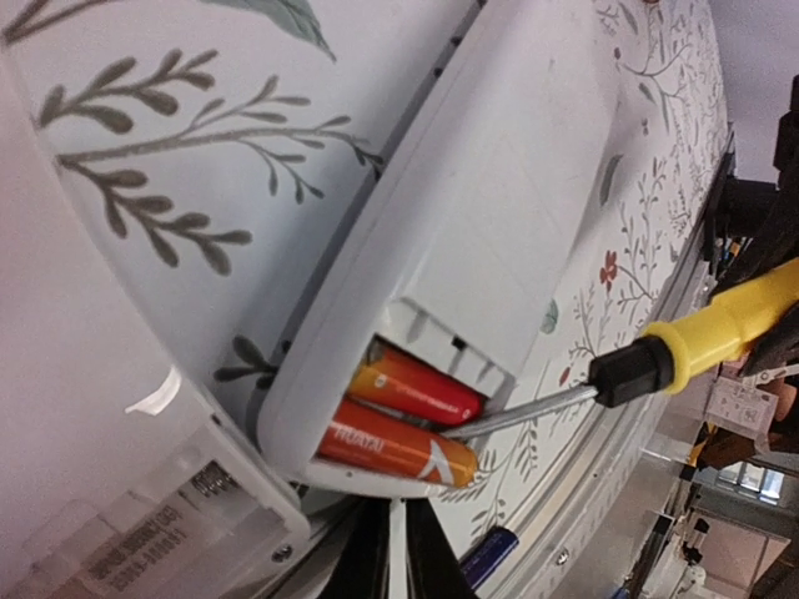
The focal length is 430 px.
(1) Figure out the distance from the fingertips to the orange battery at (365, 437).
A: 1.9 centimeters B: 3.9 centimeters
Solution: B
